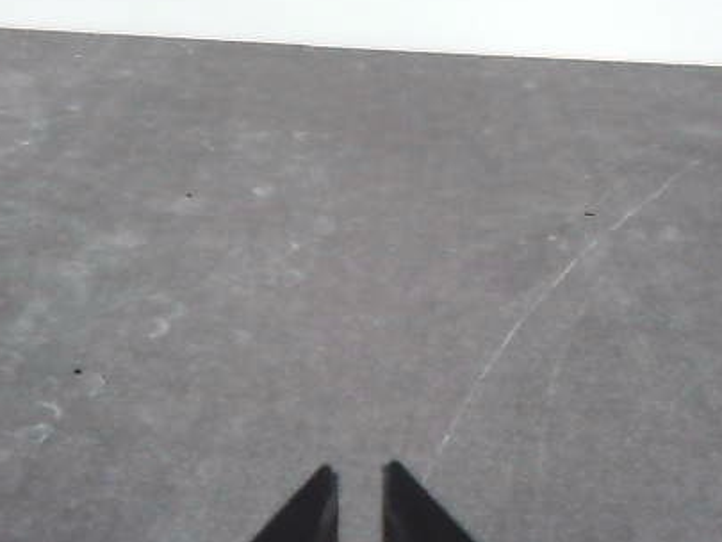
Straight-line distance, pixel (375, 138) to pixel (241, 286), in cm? 20 cm
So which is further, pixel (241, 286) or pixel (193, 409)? Pixel (241, 286)
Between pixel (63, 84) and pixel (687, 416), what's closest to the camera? Pixel (687, 416)
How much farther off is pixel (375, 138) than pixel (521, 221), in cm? 9 cm
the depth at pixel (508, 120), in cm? 58 cm
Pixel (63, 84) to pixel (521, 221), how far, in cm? 35 cm
